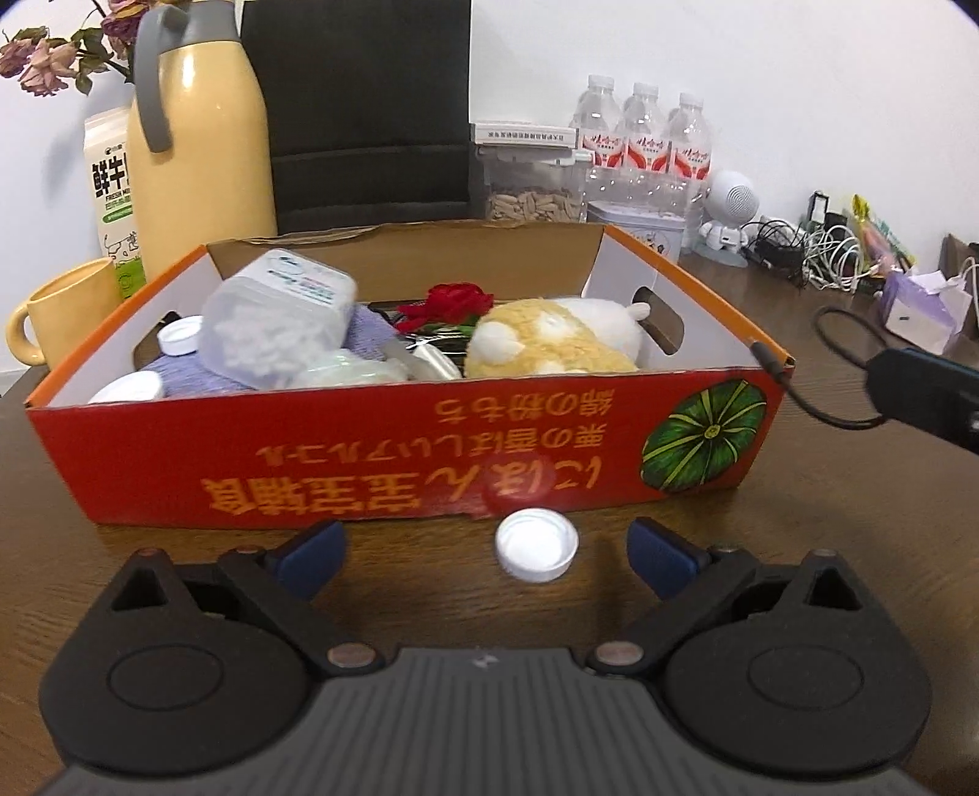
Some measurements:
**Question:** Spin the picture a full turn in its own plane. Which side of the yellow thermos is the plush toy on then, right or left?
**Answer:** Right.

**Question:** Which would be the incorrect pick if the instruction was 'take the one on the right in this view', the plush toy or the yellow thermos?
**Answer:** The yellow thermos.

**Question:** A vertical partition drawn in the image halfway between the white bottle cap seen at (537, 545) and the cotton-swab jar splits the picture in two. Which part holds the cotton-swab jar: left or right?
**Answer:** Left.

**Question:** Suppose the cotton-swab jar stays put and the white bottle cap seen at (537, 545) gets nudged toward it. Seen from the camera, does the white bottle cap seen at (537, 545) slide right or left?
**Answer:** Left.

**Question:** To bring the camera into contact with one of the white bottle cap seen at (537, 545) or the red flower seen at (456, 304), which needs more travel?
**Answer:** The red flower.

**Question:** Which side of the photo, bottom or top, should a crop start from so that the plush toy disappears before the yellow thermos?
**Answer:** Bottom.

